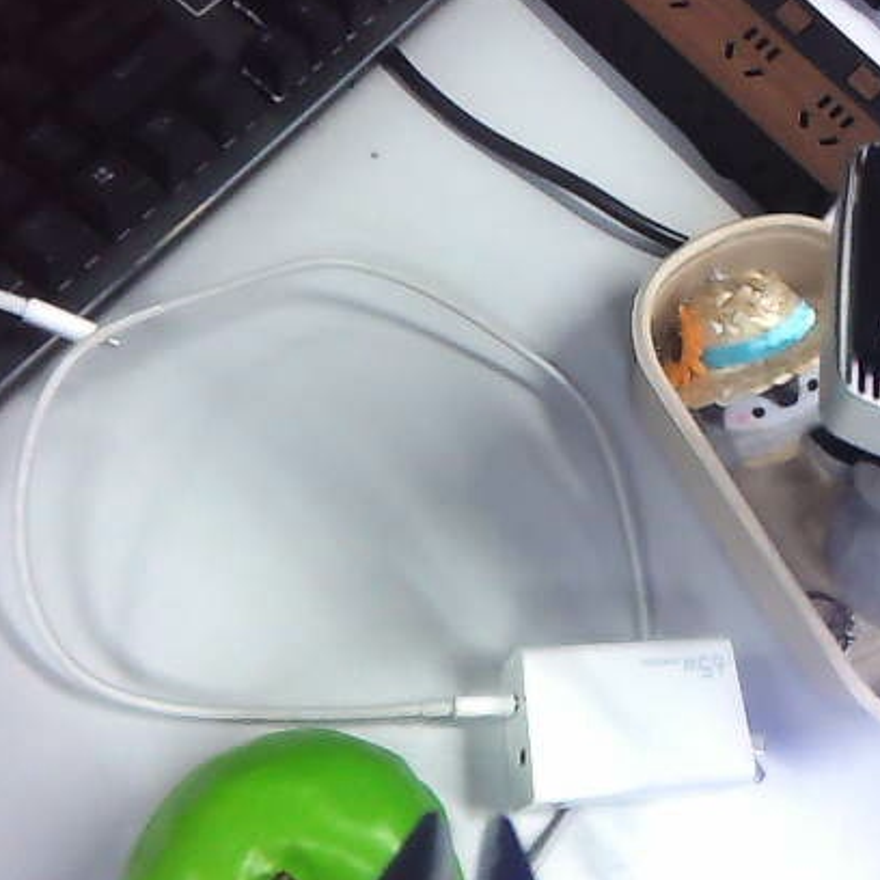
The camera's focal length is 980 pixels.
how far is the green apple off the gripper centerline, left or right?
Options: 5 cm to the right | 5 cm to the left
5 cm to the left
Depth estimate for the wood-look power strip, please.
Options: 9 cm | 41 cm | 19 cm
41 cm
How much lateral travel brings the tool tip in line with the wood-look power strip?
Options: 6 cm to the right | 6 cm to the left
6 cm to the right
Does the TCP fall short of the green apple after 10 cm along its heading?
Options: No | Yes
No
